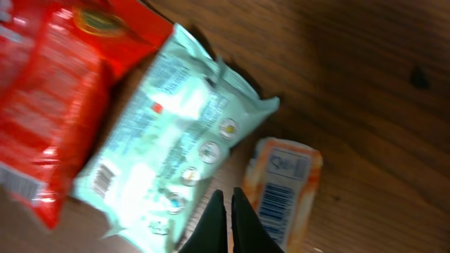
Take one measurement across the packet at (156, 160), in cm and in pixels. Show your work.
True span ≈ 12.4 cm
Edge pixels: (110, 223), (226, 66)
Apparent span = √((226 − 110)² + (223 − 66)²) = 195 px
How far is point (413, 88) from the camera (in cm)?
14.9
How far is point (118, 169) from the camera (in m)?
0.13
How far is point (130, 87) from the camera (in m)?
0.16
